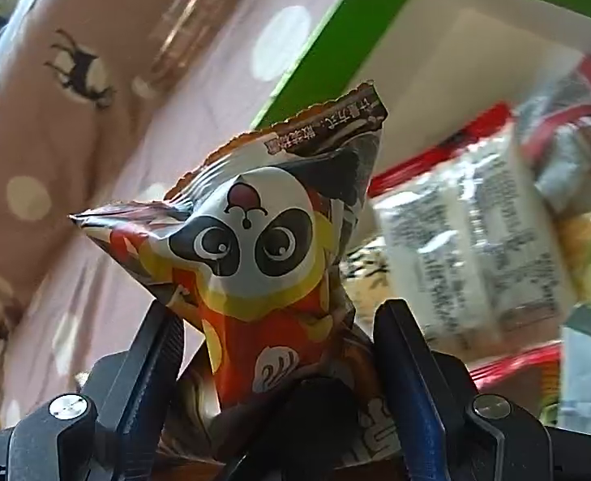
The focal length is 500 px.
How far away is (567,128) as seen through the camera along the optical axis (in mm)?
174

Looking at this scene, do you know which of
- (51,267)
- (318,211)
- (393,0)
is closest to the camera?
(318,211)

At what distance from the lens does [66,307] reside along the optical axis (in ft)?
1.863

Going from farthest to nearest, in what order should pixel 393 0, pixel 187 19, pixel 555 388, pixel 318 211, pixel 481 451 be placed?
pixel 187 19 → pixel 393 0 → pixel 555 388 → pixel 318 211 → pixel 481 451

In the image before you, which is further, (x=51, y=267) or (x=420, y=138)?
(x=51, y=267)

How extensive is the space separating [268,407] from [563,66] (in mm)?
210

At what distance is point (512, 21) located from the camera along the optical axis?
0.753ft

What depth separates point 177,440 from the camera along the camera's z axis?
0.342 feet

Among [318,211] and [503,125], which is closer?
[318,211]

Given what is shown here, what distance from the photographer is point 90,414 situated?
0.077 meters

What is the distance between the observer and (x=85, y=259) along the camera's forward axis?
22.11 inches

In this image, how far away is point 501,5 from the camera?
0.720 feet

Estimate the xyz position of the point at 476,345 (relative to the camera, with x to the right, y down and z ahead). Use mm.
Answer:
(64, 38, 169)

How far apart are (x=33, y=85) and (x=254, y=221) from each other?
610 millimetres

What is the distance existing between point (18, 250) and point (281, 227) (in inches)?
28.77

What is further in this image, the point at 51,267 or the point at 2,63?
the point at 51,267

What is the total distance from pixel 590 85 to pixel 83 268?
21.52 inches

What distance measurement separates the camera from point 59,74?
1.837 ft

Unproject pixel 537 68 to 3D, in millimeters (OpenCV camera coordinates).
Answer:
(122, -83, 219)

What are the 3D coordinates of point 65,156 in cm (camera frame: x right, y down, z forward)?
(-31.2, -10.9, 62.2)

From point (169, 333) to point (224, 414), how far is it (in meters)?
0.021

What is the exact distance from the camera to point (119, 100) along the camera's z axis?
0.589 meters

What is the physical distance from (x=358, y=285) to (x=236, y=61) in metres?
0.298
